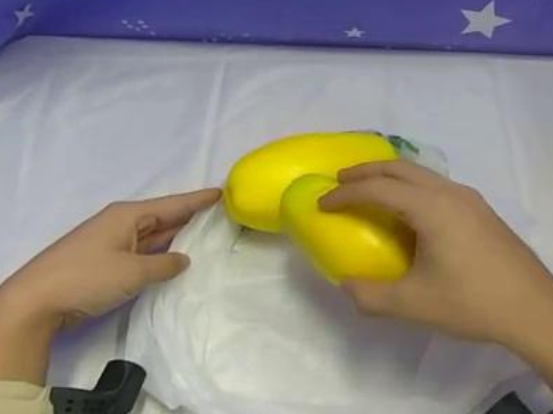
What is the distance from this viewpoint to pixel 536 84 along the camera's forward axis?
630 millimetres

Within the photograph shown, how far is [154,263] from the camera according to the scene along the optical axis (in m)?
0.476

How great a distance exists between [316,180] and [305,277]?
0.388ft

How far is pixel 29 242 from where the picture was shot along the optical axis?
1.889 ft

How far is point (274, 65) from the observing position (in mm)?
664

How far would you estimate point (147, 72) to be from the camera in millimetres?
661

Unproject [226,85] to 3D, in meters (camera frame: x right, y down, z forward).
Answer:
(-0.049, -0.134, 0.654)

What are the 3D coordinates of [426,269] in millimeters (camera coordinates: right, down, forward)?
(81, 37, 361)

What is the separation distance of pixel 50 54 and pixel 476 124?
0.428m

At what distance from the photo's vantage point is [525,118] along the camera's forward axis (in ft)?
1.983

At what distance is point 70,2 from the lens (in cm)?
66.1

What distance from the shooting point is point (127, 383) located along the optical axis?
0.462 meters

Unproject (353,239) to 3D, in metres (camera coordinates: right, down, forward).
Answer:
(0.047, 0.021, 0.408)

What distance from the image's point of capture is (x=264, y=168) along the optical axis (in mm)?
516

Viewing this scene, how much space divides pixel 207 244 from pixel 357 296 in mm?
182
